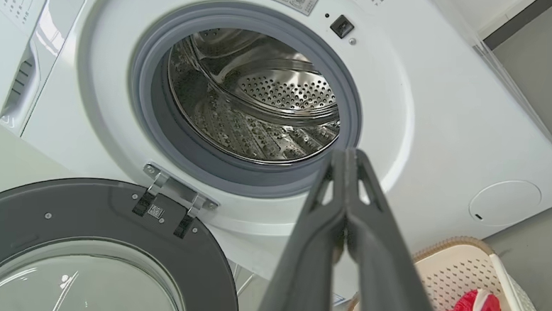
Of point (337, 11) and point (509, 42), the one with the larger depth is point (509, 42).
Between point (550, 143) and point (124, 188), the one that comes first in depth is point (550, 143).
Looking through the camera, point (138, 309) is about 22.5 inches away.
